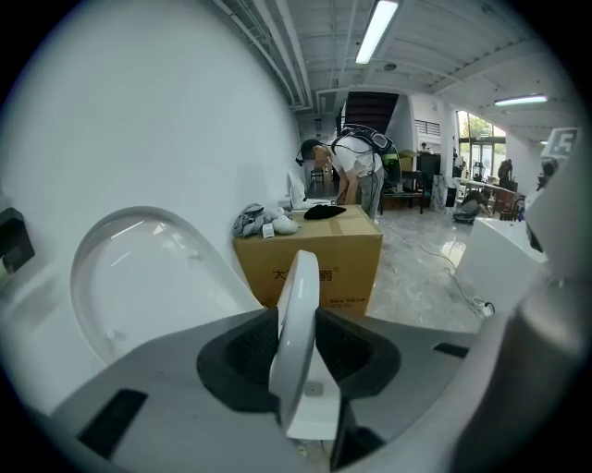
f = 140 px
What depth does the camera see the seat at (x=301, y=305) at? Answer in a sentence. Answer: Measured from the camera, the seat at (x=301, y=305) is 0.102 m away.
